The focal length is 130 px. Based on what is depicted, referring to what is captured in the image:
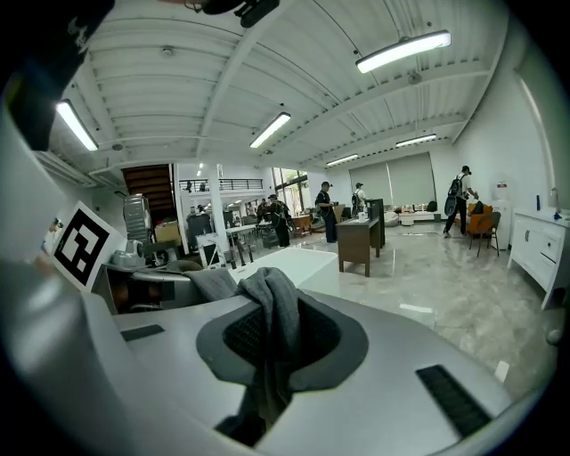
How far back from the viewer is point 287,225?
374.7 cm

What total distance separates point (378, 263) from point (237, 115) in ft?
11.591

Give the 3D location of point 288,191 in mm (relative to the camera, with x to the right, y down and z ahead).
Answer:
(53, -1129, 4717)

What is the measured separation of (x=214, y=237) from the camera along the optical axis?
2.750 metres

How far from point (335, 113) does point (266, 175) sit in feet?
10.216

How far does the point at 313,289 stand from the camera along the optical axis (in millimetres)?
951

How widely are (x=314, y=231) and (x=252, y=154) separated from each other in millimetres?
3524

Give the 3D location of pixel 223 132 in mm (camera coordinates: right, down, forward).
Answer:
(-1351, -1948, 2401)

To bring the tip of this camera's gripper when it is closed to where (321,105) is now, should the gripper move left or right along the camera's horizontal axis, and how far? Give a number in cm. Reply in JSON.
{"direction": "right", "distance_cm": 63.4}

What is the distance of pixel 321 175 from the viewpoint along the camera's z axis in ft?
15.056

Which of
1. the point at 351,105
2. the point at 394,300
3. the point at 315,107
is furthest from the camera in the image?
the point at 315,107

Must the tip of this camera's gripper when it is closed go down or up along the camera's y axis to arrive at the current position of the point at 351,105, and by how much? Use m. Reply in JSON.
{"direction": "up", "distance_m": 2.103}

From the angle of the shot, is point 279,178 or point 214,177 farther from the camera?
point 279,178

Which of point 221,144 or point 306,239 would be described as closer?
point 221,144

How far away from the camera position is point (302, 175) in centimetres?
454.9

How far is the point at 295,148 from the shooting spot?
146.84 inches

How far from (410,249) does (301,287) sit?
2535 mm

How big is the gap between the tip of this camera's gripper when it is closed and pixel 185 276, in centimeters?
9.8

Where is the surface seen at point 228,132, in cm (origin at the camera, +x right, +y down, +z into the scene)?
(-124.9, -196.6, 244.9)

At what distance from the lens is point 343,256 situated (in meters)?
1.854

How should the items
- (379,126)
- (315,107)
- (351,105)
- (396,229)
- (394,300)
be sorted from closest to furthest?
(394,300) → (351,105) → (315,107) → (379,126) → (396,229)

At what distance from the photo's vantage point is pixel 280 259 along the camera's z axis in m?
1.374

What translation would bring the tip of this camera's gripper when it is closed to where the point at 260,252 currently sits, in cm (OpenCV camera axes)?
(-72.0, 75.1, 357.1)

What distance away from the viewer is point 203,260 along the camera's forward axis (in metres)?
2.708

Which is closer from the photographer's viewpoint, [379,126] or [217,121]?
[217,121]

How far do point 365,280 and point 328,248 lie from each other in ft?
5.459

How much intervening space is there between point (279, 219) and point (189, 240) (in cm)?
255.6
